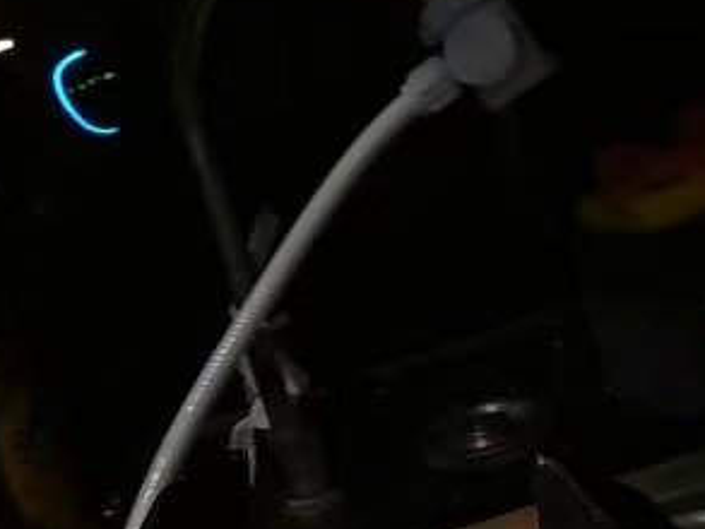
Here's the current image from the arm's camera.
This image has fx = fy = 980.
<question>Determine the additional camera distance of the spot at pixel 184,116 over the white hose at 289,251. Report lengths in centimeters.</question>
<answer>7.6 cm</answer>
<question>Compute the depth of the faucet at 191,123 in camera coordinates. Report lengths in centimeters.</question>
<answer>46.9 cm</answer>
<question>In this image, is the spot at pixel 289,347 over 27 cm away from the camera?</question>
<answer>Yes</answer>
<question>depth check: the spot at pixel 506,342 vs the spot at pixel 581,518, which is farther</question>
<answer>The spot at pixel 506,342</answer>
<question>Is the spot at pixel 566,472 farther from the camera than the spot at pixel 667,294?</question>
<answer>No</answer>
